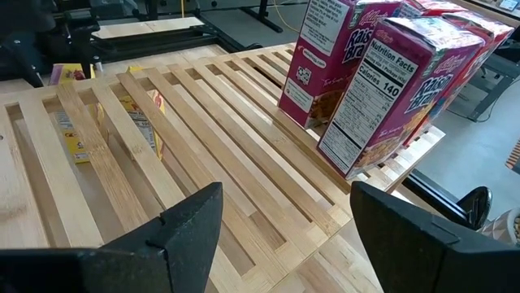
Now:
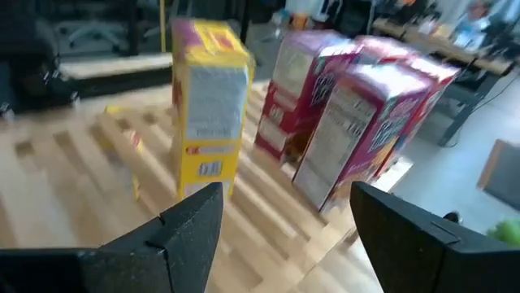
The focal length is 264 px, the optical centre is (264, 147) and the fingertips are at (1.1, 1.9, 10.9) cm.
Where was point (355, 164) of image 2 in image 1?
[387, 128]
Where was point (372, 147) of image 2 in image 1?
[409, 108]
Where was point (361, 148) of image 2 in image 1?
[398, 109]
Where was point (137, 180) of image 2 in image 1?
[160, 139]
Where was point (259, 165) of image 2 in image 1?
[283, 129]
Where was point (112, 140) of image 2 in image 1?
[136, 99]
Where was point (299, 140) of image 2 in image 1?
[327, 102]
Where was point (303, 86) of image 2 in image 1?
[335, 41]
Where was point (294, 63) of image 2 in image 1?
[327, 13]
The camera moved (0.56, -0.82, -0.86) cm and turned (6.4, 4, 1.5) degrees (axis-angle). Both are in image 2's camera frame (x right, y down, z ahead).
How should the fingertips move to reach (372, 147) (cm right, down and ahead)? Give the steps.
Same point in image 1: (409, 108)
Lens distortion: small
Corrected for the turn = (409, 108) rotated by (-6.4, -4, -1.5) degrees = (384, 135)
Parallax in x = 384 - 372 = 12 px
Pixels from centre = 384 - 264 = 120 px
Depth = (focal length * move right - pixels from centre * move ahead) / parallax = (264 * 0.56 - 120 * (-0.86)) / 12 = (147.84 - (-103.2)) / 12 = 251.04 / 12 = 20.9 cm
Right of the camera = (x - centre x) * depth / focal length = (372 - 264) * 20.9 / 264 = 8.5 cm
Down from the camera = (y - centre y) * depth / focal length = (147 - 147) * 20.9 / 264 = 0.0 cm
From the fingertips = (right, down, depth) - fingertips = (8.5, 0.0, 20.9) - (1.1, 1.9, 10.9) = (7.4, -1.9, 10.0) cm
Between the fingers? no
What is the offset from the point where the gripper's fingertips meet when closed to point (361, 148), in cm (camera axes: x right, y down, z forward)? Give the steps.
Same point in image 1: (398, 109)
Lens distortion: small
Corrected for the turn = (398, 109) rotated by (-6.4, -4, -1.5) degrees = (374, 136)
Parallax in x = 374 - 361 = 13 px
Pixels from centre = 374 - 264 = 110 px
Depth = (focal length * move right - pixels from centre * move ahead) / parallax = (264 * 0.56 - 110 * (-0.86)) / 13 = (147.84 - (-94.6)) / 13 = 242.44 / 13 = 18.6 cm
Right of the camera = (x - centre x) * depth / focal length = (361 - 264) * 18.6 / 264 = 6.8 cm
Down from the camera = (y - centre y) * depth / focal length = (148 - 147) * 18.6 / 264 = 0.1 cm
From the fingertips = (right, down, depth) - fingertips = (6.8, 0.1, 18.6) - (1.1, 1.9, 10.9) = (5.7, -1.8, 7.7) cm
Between the fingers? no
